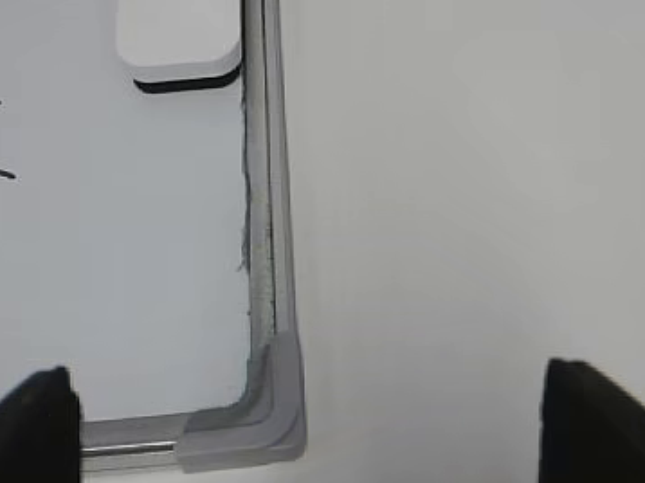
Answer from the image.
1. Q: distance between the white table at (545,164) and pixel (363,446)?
roughly 16.0cm
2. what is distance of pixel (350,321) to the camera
roughly 37.0cm
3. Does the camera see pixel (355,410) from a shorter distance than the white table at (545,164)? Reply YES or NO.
YES
